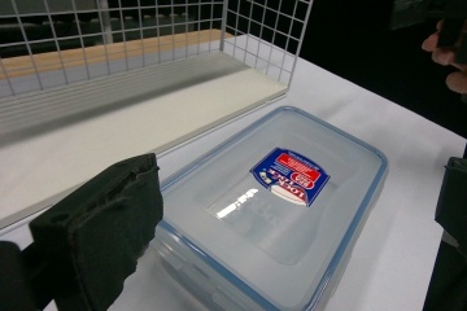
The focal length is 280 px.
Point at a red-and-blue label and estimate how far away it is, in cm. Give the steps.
Location: (288, 174)
Opposite edges: (265, 158), (317, 193)
Apparent size = sqrt((317 - 265)**2 + (193 - 158)**2) = 63 px
Actual size ~ 5.0 cm
Depth = focal length * actual size / apparent size = 280 * 5.0 / 63 = 22.2 cm
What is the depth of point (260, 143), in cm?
24.0
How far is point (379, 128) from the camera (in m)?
0.441
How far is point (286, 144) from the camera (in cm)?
24.8
